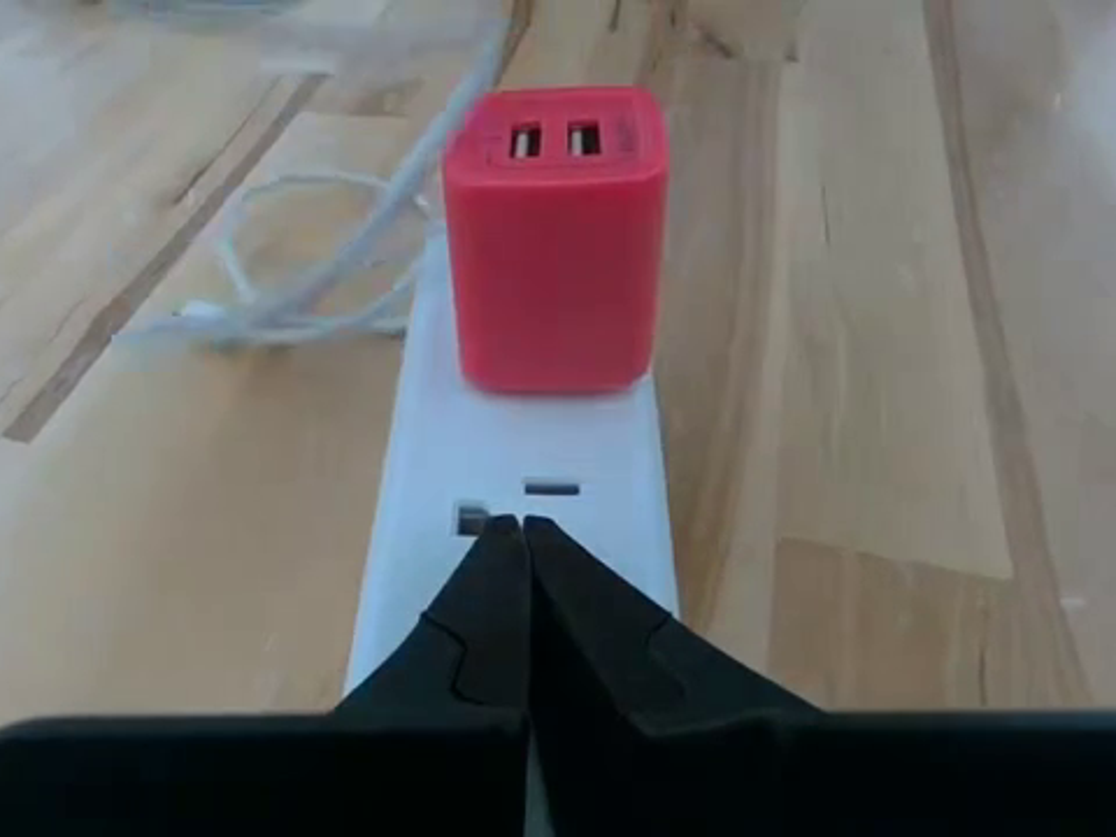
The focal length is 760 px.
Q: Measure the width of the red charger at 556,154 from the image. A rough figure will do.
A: 3cm.
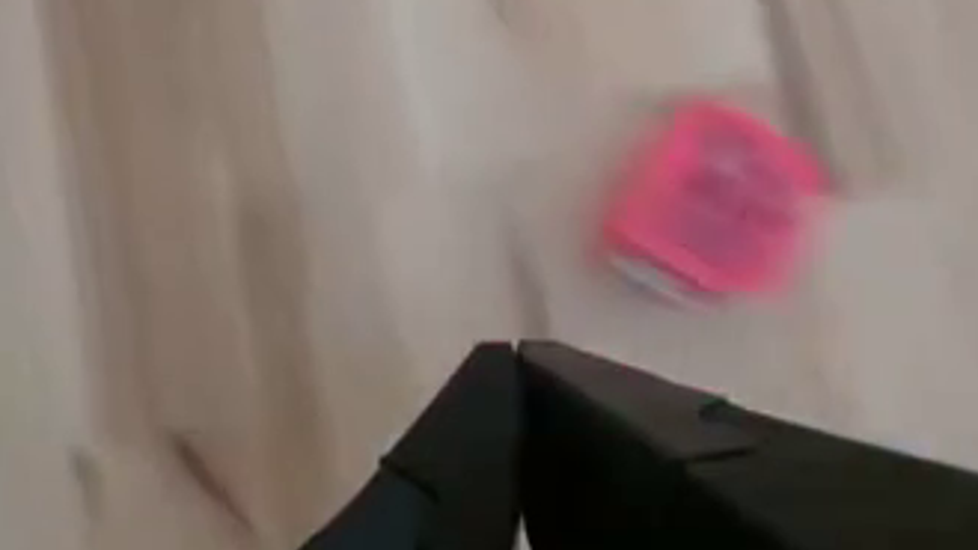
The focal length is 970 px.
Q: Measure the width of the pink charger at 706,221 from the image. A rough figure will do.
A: 5cm.
